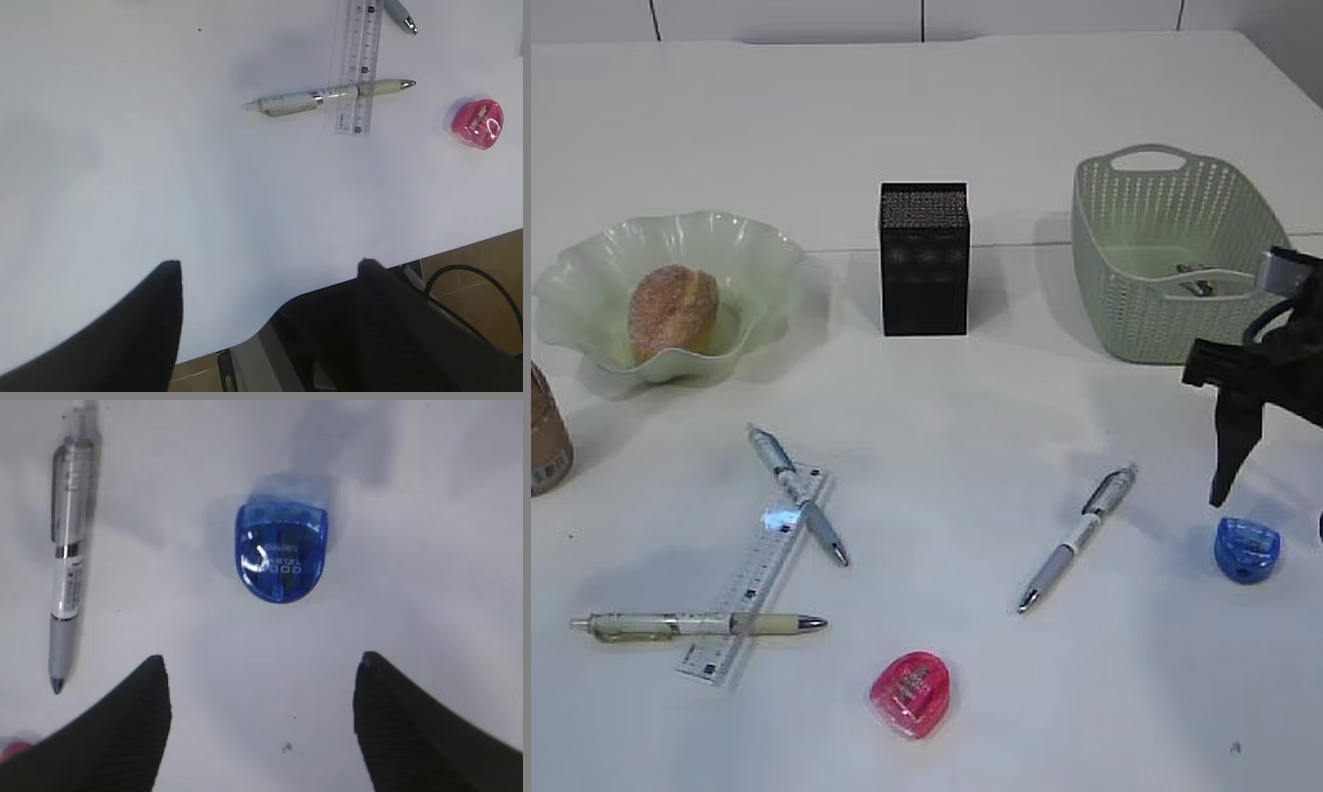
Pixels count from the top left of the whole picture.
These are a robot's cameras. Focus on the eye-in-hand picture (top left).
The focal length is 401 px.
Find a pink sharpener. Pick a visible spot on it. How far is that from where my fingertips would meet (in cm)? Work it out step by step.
Where the fingertips would meet: pixel (269, 288), depth ~ 12.0 cm
Pink sharpener: pixel (477, 123), depth ~ 35.2 cm
Ahead = object depth - fingertip depth = 35.2 - 12.0 = 23.2 cm
Right of the fingertips ~ 18.5 cm
Down from the fingertips ~ -8.4 cm
Distance = sqrt(ahead**2 + right**2 + down**2) = sqrt(23.2**2 + 18.5**2 + (-8.4)**2) = 30.8 cm
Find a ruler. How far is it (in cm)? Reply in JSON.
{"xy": [359, 65], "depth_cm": 34.4}
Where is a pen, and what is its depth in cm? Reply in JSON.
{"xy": [327, 96], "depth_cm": 33.7}
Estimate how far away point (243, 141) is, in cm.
33.0
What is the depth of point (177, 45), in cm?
31.9
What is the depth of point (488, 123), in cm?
35.3
